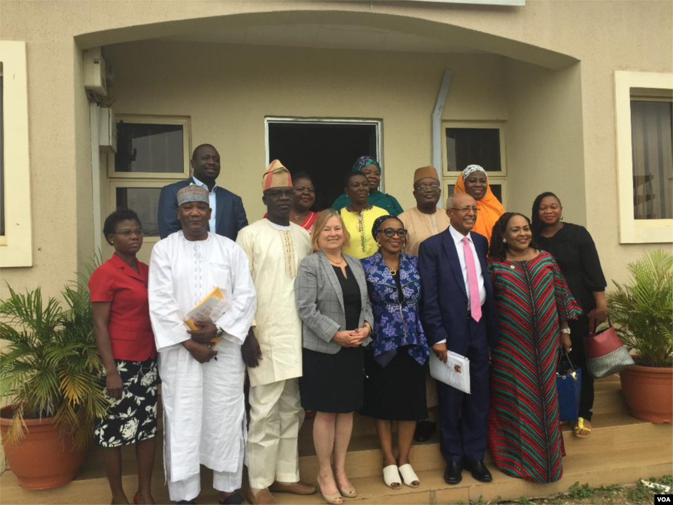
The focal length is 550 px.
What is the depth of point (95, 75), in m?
4.262
